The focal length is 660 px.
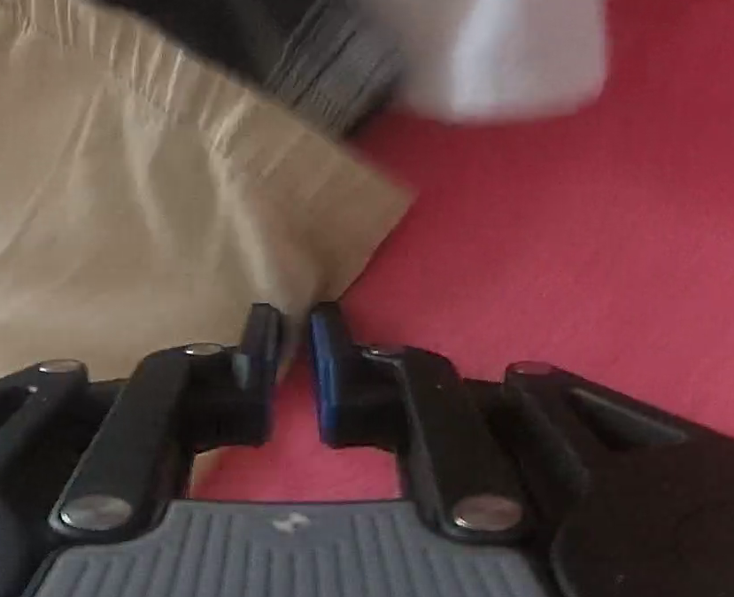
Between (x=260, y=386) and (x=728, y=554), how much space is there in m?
0.071

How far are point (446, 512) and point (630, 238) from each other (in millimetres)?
81

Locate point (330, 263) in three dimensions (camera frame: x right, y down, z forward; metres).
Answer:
(-0.008, -0.008, 0.152)

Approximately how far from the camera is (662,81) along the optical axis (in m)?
0.120

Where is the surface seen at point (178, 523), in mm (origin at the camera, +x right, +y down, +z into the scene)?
(-18, 23, 60)

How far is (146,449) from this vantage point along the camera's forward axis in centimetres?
7.2

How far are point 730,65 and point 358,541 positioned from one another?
114 millimetres

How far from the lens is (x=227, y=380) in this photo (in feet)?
0.335

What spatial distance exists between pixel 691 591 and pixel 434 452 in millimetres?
34

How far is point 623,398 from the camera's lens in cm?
8.7

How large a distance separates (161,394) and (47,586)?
3.9 cm

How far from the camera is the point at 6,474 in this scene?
0.063 metres

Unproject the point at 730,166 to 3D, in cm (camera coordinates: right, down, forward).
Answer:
(7.2, -2.3, 11.4)

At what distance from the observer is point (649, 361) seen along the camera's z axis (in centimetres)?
12.0

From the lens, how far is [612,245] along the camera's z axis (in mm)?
125

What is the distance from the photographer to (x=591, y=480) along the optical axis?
67 millimetres

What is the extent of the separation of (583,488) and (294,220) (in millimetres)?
98

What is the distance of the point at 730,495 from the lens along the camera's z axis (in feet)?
0.205
